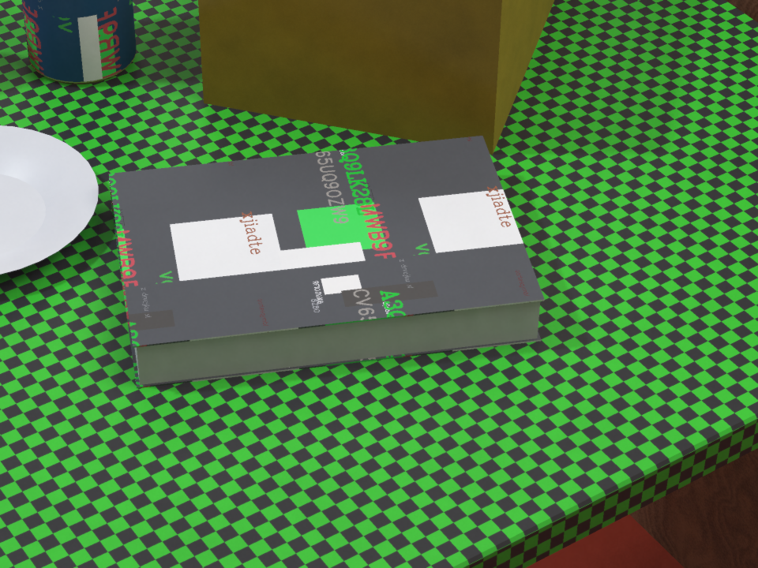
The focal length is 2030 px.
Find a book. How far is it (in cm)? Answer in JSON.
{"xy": [319, 260], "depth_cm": 119.2}
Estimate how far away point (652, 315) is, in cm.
120.8
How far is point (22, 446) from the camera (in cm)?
111.8
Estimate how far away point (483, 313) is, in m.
1.169
